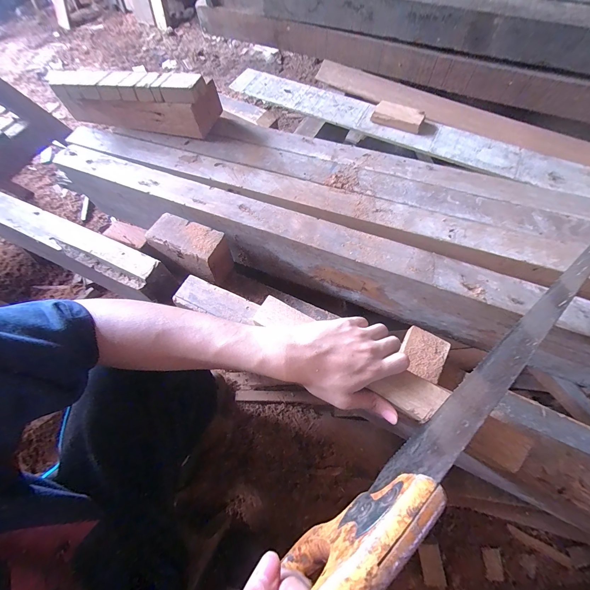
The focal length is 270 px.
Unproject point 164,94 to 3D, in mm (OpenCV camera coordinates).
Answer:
(-213, -328, 448)

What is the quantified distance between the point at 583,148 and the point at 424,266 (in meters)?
0.747

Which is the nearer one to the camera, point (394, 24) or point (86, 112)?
point (86, 112)

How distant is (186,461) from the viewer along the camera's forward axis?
61.0 cm

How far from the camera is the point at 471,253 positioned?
390 mm

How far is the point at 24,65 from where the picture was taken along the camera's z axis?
1.742m

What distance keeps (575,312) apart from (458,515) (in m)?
0.485

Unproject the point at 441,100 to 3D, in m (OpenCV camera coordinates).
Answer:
(0.426, -0.568, 0.800)

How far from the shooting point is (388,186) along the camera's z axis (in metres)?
0.443

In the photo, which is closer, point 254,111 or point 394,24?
point 394,24

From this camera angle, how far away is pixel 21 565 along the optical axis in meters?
0.213

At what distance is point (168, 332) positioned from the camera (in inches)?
10.85

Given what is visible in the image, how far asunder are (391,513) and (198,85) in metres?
0.594

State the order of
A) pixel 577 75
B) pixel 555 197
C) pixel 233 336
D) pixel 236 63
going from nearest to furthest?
pixel 233 336, pixel 555 197, pixel 577 75, pixel 236 63

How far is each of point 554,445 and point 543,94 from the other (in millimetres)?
890

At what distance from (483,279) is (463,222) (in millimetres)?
96

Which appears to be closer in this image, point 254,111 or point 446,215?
point 446,215

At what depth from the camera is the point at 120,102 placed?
481mm

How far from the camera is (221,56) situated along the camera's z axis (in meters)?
1.533

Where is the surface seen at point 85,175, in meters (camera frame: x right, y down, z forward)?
(-0.386, -0.221, 0.505)

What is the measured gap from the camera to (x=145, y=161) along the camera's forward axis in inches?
19.53

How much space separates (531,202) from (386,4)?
0.700 meters

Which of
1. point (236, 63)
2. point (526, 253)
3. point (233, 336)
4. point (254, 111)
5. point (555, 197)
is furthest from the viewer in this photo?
point (236, 63)
